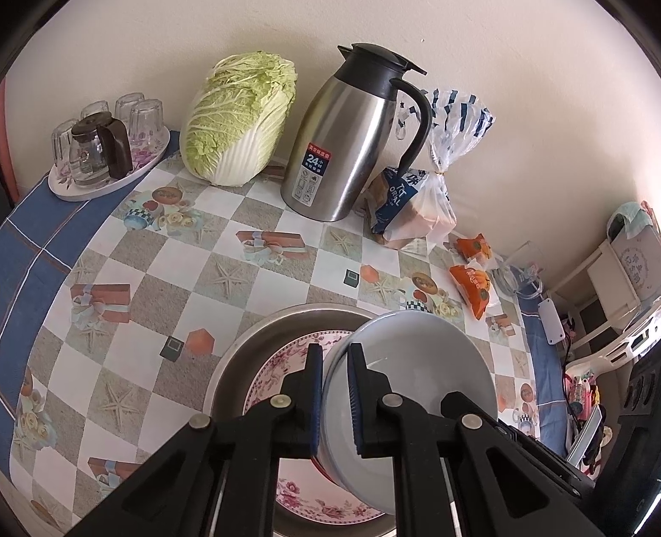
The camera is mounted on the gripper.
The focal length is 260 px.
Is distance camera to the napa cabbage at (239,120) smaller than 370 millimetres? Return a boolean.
true

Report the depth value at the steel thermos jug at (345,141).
about 309 millimetres

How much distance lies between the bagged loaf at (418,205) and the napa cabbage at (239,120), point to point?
about 262 millimetres

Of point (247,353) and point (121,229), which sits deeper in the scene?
point (121,229)

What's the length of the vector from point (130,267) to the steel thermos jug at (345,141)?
about 312 millimetres

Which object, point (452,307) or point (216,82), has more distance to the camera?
point (452,307)

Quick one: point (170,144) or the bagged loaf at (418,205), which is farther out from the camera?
point (170,144)

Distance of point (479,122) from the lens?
about 264 millimetres

